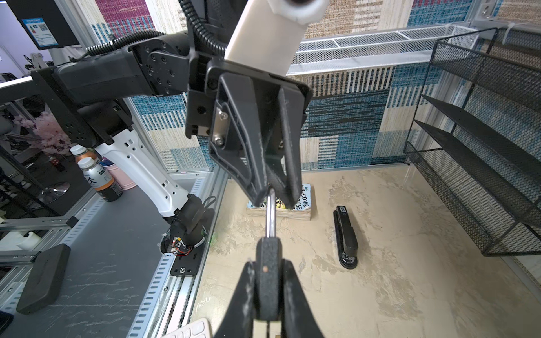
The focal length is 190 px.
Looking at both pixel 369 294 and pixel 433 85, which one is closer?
pixel 369 294

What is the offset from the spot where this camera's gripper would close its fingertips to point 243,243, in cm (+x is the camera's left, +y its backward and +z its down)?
(6.7, -44.0, 15.2)

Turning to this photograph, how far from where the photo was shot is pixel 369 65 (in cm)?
49.9

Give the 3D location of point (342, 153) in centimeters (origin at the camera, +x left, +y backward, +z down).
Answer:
(-29.3, -74.7, -5.0)

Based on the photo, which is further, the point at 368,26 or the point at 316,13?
the point at 368,26

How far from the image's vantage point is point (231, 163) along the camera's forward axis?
5.52 inches

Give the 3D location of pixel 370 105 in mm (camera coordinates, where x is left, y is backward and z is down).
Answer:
(-344, -634, -191)

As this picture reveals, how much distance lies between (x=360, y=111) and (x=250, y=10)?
0.627m

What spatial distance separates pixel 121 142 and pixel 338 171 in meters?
0.638

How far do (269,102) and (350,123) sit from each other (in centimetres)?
61.1

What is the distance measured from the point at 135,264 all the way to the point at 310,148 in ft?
2.155

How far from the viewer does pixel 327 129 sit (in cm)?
69.1

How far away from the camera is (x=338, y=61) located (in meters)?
0.513

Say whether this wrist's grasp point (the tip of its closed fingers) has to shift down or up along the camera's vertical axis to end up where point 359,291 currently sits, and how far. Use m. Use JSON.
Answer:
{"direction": "down", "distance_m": 0.206}

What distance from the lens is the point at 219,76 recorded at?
0.421 ft

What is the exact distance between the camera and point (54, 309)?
46.2 centimetres

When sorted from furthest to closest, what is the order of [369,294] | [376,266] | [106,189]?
[106,189] > [376,266] > [369,294]

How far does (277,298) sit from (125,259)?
2.137 ft

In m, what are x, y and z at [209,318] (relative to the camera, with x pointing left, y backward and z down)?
(0.127, -0.414, 0.310)

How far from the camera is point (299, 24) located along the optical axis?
0.132 meters

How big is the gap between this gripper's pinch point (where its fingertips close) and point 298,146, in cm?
7.0

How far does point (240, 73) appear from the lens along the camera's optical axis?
129 mm

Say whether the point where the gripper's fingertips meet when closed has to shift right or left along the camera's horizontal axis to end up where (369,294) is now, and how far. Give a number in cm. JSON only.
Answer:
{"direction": "right", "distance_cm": 22.1}

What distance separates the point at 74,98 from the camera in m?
0.289

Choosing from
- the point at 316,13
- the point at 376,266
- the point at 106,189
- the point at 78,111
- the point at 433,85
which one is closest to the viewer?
the point at 316,13

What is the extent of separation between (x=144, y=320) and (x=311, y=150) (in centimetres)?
66.9

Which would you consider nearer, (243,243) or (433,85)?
(243,243)
